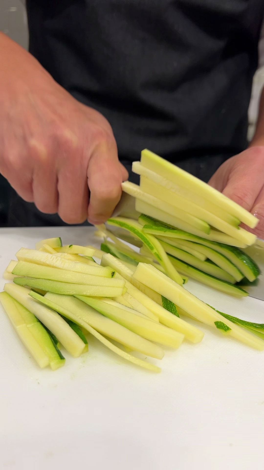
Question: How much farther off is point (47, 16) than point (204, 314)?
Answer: roughly 131 millimeters

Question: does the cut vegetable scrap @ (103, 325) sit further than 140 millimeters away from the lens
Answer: yes

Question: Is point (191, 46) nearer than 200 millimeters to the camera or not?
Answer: no

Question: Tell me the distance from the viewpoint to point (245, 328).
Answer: roughly 338 millimeters

